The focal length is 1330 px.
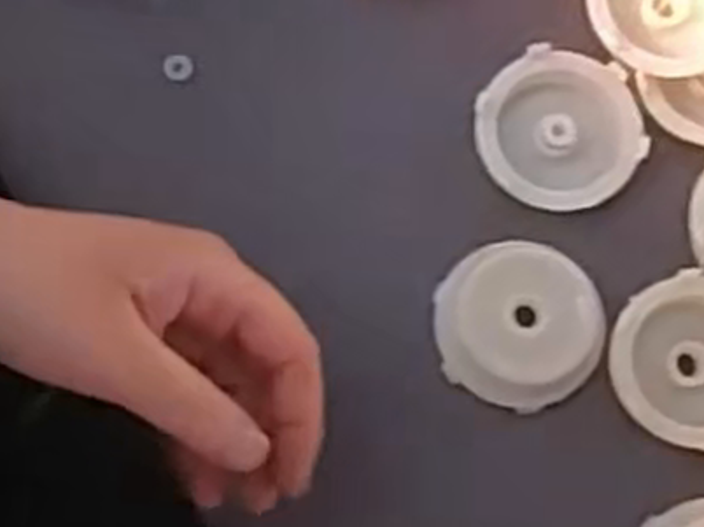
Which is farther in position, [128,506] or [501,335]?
[128,506]

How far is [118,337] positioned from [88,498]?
0.279 meters

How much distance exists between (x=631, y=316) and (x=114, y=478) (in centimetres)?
28.3

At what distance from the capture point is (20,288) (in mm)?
353

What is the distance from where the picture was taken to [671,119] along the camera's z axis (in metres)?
0.448

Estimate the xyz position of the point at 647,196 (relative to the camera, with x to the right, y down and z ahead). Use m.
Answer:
(0.098, -0.022, 0.447)

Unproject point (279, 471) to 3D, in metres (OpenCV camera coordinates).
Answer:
(-0.021, 0.059, 0.375)

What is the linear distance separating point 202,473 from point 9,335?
2.81 inches

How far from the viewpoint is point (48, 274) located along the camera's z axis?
0.354 m

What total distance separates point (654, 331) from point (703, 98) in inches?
3.27

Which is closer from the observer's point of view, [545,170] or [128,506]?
[545,170]

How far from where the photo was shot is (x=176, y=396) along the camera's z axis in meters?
0.356

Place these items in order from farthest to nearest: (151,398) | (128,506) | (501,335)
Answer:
(128,506), (501,335), (151,398)

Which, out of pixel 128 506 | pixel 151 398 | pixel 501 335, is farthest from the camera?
pixel 128 506

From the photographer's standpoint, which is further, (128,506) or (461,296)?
(128,506)

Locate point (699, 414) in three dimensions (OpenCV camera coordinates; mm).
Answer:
(113, 49, 433)

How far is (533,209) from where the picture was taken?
442 millimetres

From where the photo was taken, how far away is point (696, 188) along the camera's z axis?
44.6cm

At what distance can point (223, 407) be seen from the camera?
0.359 meters

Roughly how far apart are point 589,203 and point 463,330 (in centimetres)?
5.9

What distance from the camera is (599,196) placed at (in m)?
0.435

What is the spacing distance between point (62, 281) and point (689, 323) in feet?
0.689

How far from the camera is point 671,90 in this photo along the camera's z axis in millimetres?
457
